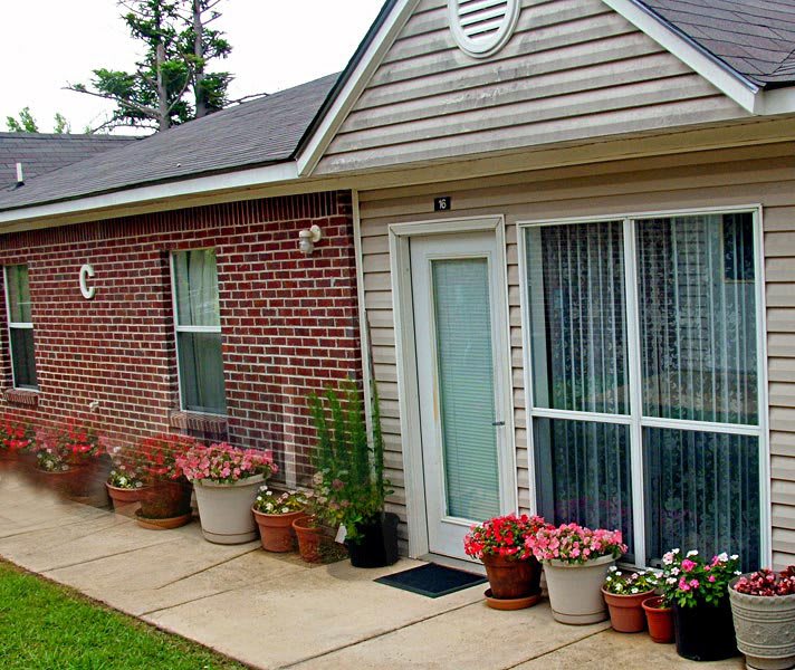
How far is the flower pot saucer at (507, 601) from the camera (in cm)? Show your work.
Opposite edges: (484, 595), (540, 599)
Physical span ≈ 34.4 cm
Span in the image = √((540 − 484)² + (599 − 595)²) = 56 px
Focal length ≈ 1110 px
Distance from the camera = focal length × physical span ÷ span in the image = 1110 × 34.4 ÷ 56 = 681.9 cm
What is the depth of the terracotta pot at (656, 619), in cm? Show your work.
Opposite edges: (654, 595), (665, 643)
Physical span ≈ 26.3 cm
Span in the image = √((665 − 654)² + (643 − 595)²) = 49 px
Distance from the camera = focal length × physical span ÷ span in the image = 1110 × 26.3 ÷ 49 = 595.8 cm
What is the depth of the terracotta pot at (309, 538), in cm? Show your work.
Opposite edges: (303, 514), (315, 562)
Physical span ≈ 36.1 cm
Span in the image = √((315 − 303)² + (562 − 514)²) = 49 px
Distance from the camera = focal length × physical span ÷ span in the image = 1110 × 36.1 ÷ 49 = 817.8 cm
